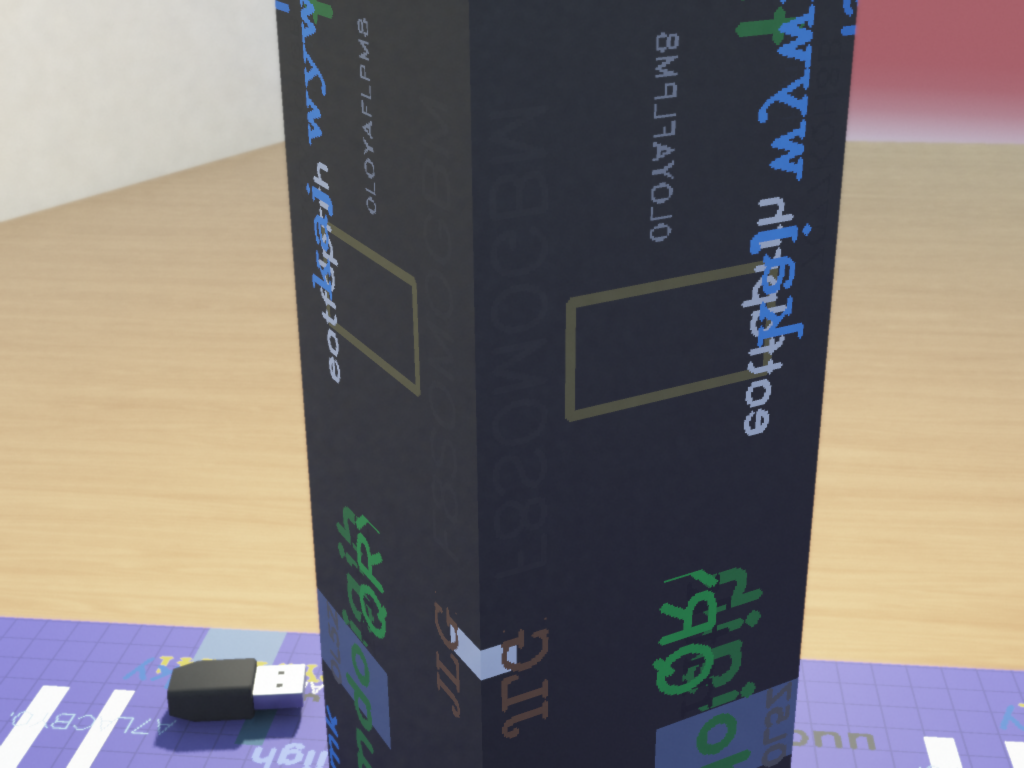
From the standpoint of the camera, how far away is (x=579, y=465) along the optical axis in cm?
20.9

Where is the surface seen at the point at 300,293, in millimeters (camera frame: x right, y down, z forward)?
(-39, -17, 254)

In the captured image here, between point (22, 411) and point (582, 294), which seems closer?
point (582, 294)

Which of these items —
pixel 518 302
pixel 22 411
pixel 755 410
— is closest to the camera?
pixel 518 302

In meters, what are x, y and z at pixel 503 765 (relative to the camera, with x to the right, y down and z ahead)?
(-0.001, 0.061, 0.222)

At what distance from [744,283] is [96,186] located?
13.277 ft

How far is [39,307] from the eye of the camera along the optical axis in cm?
313.1

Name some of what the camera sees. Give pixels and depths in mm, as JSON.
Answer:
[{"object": "plug", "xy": [233, 689], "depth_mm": 332}]

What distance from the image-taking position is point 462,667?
0.720ft

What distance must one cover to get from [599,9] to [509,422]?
5.9 centimetres

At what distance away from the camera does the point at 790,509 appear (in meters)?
0.235

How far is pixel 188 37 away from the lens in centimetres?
419.9

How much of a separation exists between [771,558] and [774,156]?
7.0 centimetres

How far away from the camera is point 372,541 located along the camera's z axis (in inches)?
9.66

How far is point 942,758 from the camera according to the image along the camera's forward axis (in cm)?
32.1

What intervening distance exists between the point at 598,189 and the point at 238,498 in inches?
84.03

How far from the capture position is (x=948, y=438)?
2.461 metres

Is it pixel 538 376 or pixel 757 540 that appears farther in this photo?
pixel 757 540
